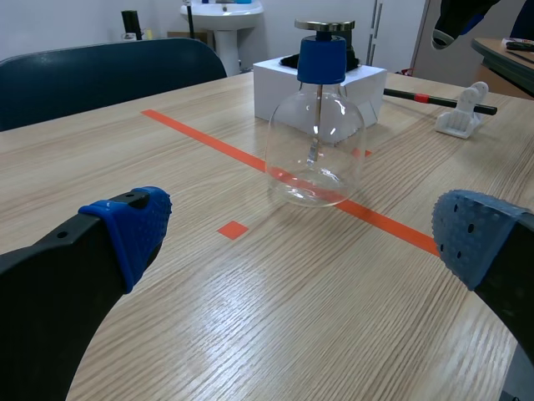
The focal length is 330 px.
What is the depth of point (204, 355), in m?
0.190
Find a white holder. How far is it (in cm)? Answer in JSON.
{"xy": [459, 123], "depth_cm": 46.8}
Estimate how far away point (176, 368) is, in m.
0.183
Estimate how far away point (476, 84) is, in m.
0.484
